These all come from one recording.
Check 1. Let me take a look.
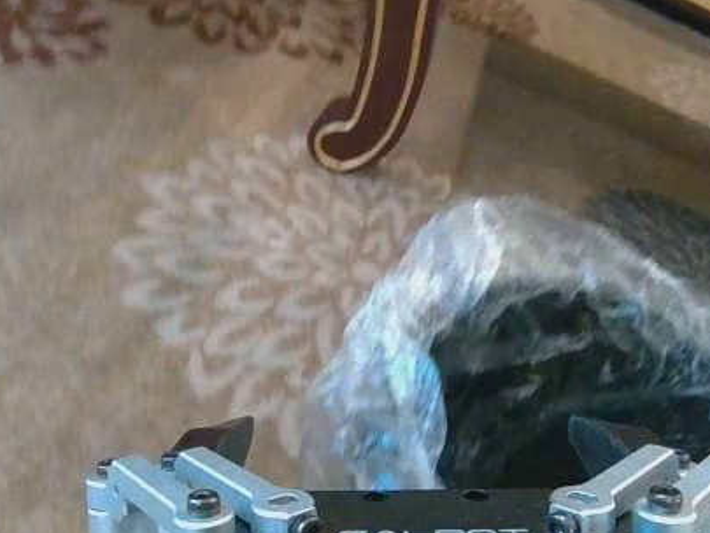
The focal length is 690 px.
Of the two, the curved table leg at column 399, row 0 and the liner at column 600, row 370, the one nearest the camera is the liner.
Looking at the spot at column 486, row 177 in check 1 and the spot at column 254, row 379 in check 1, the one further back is the spot at column 486, row 177 in check 1.
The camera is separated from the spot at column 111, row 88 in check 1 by seventy-six centimetres.
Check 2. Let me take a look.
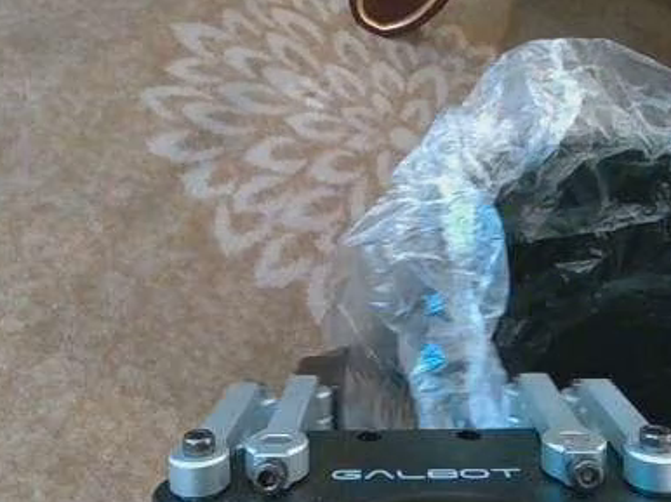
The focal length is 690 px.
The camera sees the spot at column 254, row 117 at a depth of fifty-nine centimetres.
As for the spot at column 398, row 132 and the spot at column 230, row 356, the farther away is the spot at column 398, row 132.
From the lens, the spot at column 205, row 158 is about fifty-five centimetres away.
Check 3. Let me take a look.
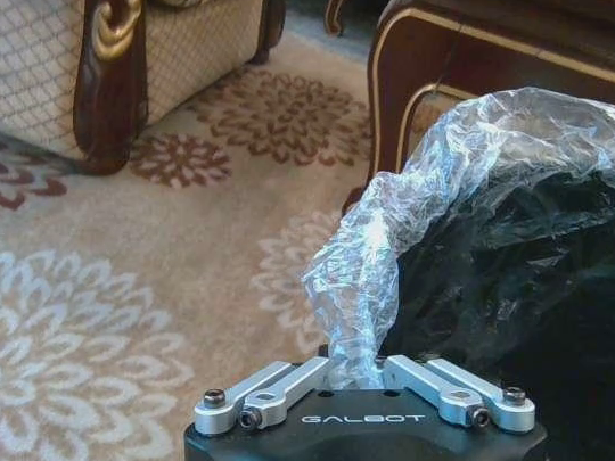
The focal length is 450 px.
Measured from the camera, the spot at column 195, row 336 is sixty-four centimetres away.
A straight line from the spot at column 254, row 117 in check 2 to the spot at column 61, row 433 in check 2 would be thirty centimetres long.
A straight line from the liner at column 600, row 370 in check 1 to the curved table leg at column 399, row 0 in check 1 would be forty-six centimetres long.
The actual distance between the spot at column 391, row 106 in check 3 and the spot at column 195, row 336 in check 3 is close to forty-nine centimetres.
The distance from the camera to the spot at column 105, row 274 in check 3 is seventy centimetres.
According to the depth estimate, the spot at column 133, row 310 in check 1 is fifty-six centimetres from the camera.
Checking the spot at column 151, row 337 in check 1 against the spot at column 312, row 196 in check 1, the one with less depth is the spot at column 151, row 337 in check 1.
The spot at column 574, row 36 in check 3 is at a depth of sixty-three centimetres.
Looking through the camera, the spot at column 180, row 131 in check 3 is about one hundred nine centimetres away.
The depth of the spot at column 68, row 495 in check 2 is thirty-eight centimetres.
